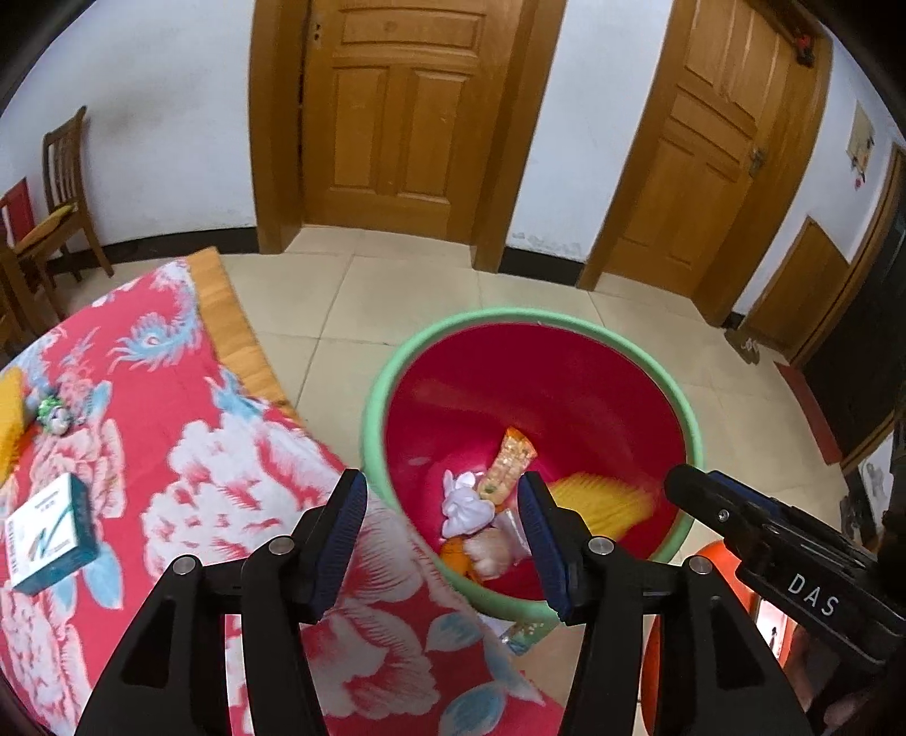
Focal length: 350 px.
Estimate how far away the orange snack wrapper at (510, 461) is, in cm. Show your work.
True size ≈ 9.5 cm
Endpoints: (489, 502), (525, 436)
Size in pixels = √((525 - 489)² + (502 - 436)²) = 75 px
Depth = focal length · true size / size in pixels = 350 · 9.5 / 75 = 44.3 cm
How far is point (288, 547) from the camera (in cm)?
7.3
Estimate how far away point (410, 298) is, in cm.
115.2
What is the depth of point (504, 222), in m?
1.163
